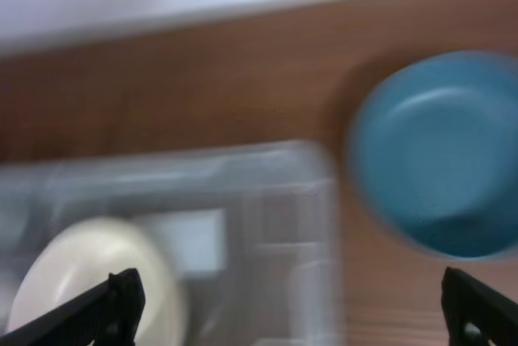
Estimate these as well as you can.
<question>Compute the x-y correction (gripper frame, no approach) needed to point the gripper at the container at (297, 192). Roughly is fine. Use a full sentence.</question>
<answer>It's 13 mm right and 103 mm down in the gripper's frame.</answer>
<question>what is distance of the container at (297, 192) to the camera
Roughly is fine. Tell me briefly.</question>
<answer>I'd say 366 mm.</answer>
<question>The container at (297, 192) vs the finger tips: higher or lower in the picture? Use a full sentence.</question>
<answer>In the picture, the container at (297, 192) appears higher than the finger tips.</answer>
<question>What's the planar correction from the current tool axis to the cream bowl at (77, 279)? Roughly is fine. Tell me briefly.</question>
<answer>You'd move 260 mm left and 209 mm down.</answer>
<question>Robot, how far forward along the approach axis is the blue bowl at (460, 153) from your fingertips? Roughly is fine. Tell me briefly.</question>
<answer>Approx. 246 mm.</answer>
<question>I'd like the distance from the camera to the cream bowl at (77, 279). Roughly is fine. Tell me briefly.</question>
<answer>Somewhere near 383 mm.</answer>
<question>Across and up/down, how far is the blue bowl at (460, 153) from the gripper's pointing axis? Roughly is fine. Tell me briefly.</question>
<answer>Shift 191 mm right and 51 mm down.</answer>
